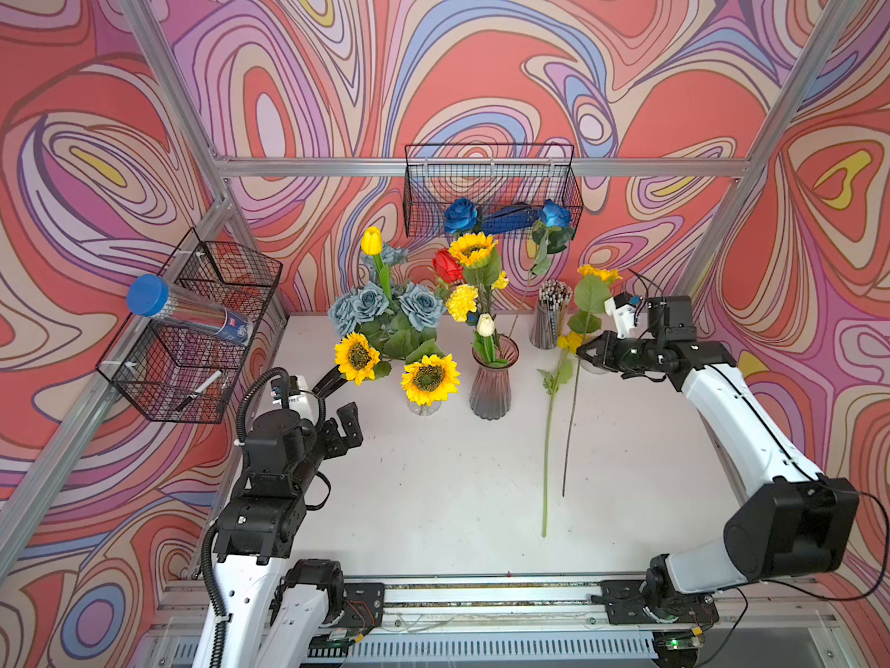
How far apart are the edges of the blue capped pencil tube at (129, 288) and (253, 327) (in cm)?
19.9
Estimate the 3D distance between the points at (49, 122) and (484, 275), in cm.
66.1
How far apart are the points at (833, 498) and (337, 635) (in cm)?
75.3
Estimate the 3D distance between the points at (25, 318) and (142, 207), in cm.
28.8
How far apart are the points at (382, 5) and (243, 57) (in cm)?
27.7
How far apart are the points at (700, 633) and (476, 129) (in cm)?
105.9
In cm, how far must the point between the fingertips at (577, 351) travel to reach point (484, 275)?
24.7
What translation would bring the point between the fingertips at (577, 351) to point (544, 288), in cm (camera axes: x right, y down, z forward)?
-2.5, -16.0, 19.8
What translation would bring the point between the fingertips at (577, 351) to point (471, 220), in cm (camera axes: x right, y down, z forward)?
-21.8, -24.4, -6.8
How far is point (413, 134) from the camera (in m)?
0.880
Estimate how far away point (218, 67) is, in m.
0.775
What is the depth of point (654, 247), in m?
1.098
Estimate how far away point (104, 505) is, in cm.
64.3
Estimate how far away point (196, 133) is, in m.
0.829
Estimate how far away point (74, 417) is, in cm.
58.1
